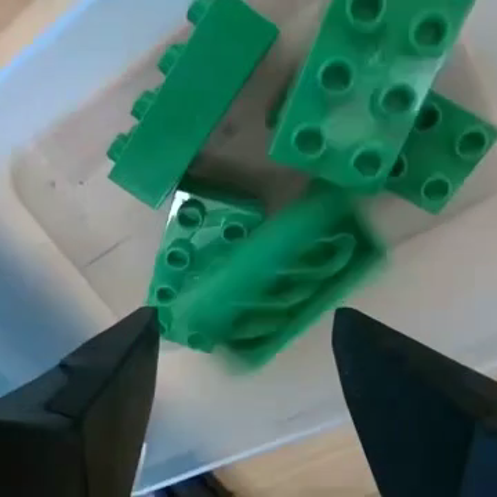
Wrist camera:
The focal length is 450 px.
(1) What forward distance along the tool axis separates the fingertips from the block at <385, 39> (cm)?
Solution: 1.9 cm ahead.
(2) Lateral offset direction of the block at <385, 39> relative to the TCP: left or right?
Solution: Right, as far as I can tell.
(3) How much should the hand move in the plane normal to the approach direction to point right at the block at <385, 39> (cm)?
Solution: The gripper should go 3.1 cm to the right and 6.7 cm up.
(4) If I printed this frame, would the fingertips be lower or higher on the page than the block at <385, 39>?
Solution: The fingertips are lower in the frame.
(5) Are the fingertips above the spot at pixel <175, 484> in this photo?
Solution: Yes.
